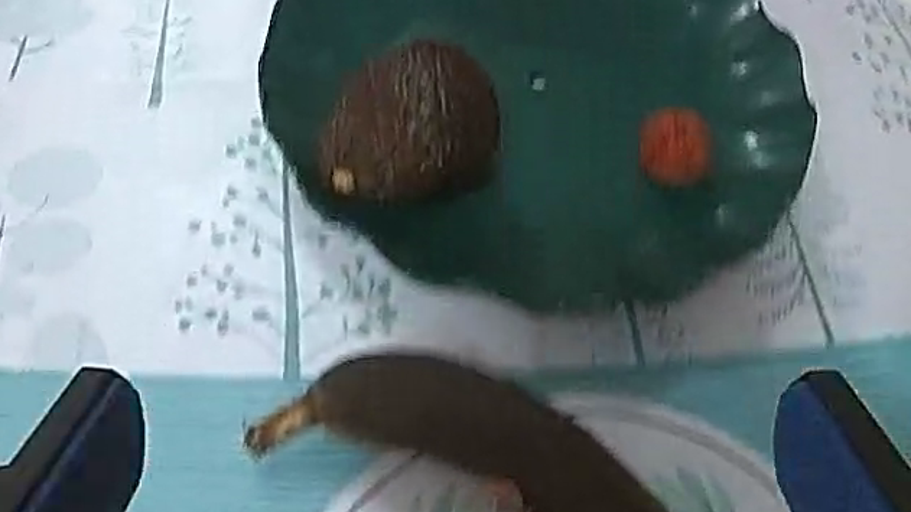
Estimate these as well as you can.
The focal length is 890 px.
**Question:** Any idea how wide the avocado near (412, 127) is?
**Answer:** about 65 millimetres

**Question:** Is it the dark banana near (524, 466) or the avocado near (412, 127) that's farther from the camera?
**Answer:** the avocado

